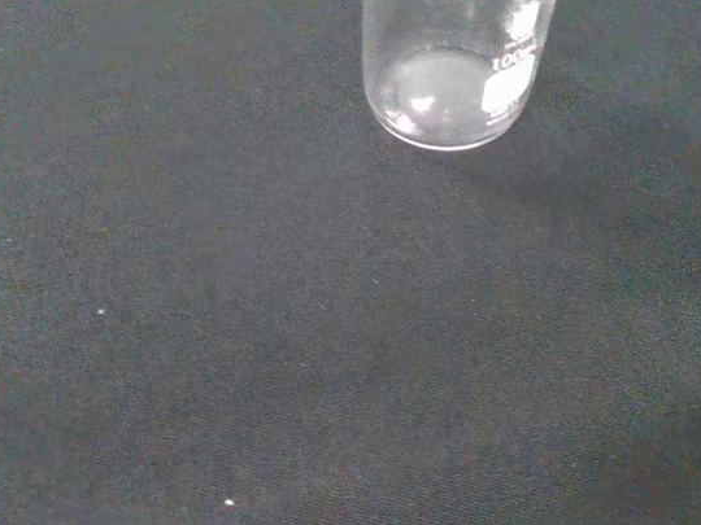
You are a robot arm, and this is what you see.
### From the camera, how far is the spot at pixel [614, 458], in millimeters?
around 192 mm

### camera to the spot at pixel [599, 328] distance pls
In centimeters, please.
around 21.2 cm

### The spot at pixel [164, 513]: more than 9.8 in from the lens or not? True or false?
false

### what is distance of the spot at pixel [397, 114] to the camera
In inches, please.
around 9.4 in

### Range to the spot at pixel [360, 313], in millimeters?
around 214 mm

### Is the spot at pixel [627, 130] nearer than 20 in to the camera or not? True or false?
true

